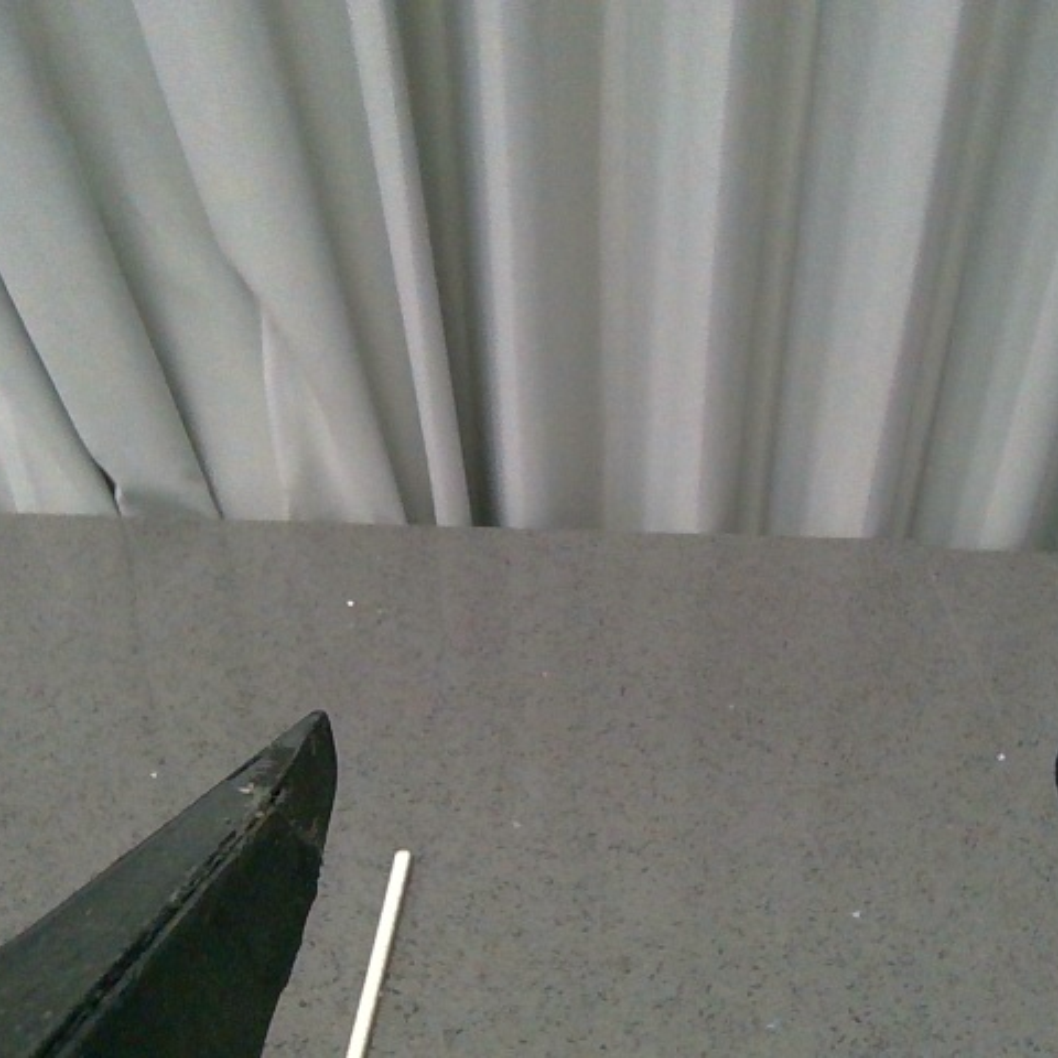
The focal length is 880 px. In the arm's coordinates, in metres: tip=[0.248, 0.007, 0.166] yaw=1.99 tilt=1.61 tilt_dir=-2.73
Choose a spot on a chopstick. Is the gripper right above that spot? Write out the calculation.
Chopstick: pixel (380, 955)
Spot straight below the gripper: below the picture
Error right in the picture ≈ -0.113 m
Error up in the picture ≈ 0.175 m
Picture right, in the arm's axes = (cos(yaw), sin(yaw)) = (cos(1.99), sin(1.99)) = (-0.407, 0.913)
Picture up, in the arm's axes = (-sin(yaw), cos(yaw)) = (-0.913, -0.407)
Move = error right * picture right + error up * picture up = -0.113 * (-0.407, 0.913) + 0.175 * (-0.913, -0.407) = (-0.114, -0.174) m
Goal = tip + move = (0.248, 0.007) + (-0.114, -0.174) = (0.134, -0.167) m
Distance to move = sqrt((-0.114)^2 + (-0.174)^2) = 0.208 m
Lined up (within 0.02 m)? 0.208 >= 0.02, so no
